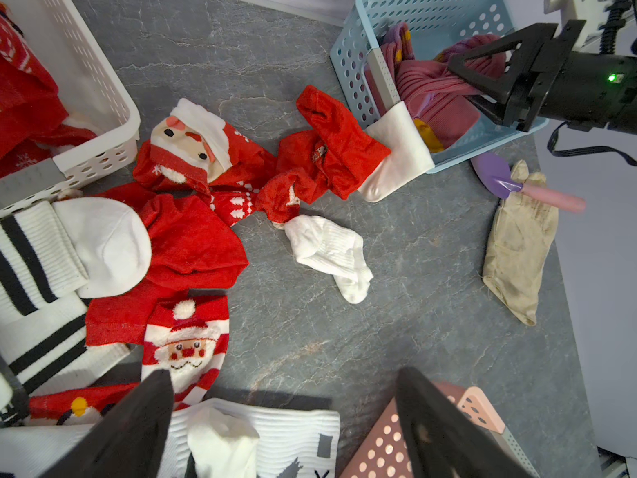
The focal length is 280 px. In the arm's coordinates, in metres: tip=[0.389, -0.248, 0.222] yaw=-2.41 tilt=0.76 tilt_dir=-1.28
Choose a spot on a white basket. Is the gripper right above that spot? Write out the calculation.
White basket: at (93, 95)
Where the gripper would land: (206, 325)
Error right in the picture ~ -0.115 m
Error up in the picture ~ 0.204 m
Picture right, in the arm's axes = (cos(yaw), sin(yaw)) = (cos(-2.41), sin(-2.41)) = (-0.744, -0.668)
Picture up, in the arm's axes = (-sin(yaw), cos(yaw)) = (0.668, -0.744)
Move = error right * picture right + error up * picture up = -0.115 * (-0.744, -0.668) + 0.204 * (0.668, -0.744) = (0.222, -0.075) m
Goal = tip + move = (0.389, -0.248) + (0.222, -0.075) = (0.611, -0.323) m
Distance to move = sqrt(0.222**2 + (-0.075)**2) = 0.234 m
Lined up (within 0.02 m)? 0.234 >= 0.02, so no
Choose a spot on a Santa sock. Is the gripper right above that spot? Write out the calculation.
Santa sock: at (186, 335)
Where the gripper would land: (206, 325)
Error right in the picture ~ -0.017 m
Error up in the picture ~ -0.007 m
Picture right, in the arm's axes = (cos(yaw), sin(yaw)) = (cos(-2.41), sin(-2.41)) = (-0.744, -0.668)
Picture up, in the arm's axes = (-sin(yaw), cos(yaw)) = (0.668, -0.744)
Move = error right * picture right + error up * picture up = -0.017 * (-0.744, -0.668) + (-0.007) * (0.668, -0.744) = (0.008, 0.017) m
Goal = tip + move = (0.389, -0.248) + (0.008, 0.017) = (0.397, -0.231) m
Distance to move = sqrt(0.008**2 + 0.017**2) = 0.019 m
Lined up (within 0.02 m)? 0.019 < 0.02, so yes
